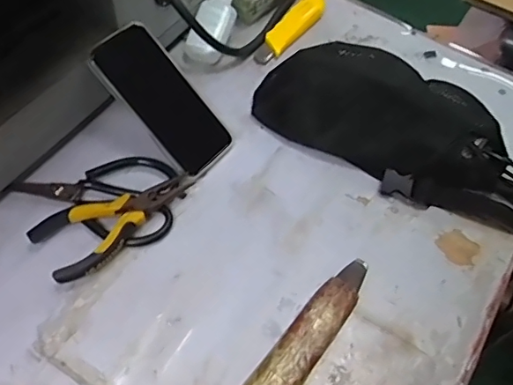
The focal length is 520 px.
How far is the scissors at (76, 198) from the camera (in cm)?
53.4
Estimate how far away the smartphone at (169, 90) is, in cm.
54.9
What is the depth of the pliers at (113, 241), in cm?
51.9
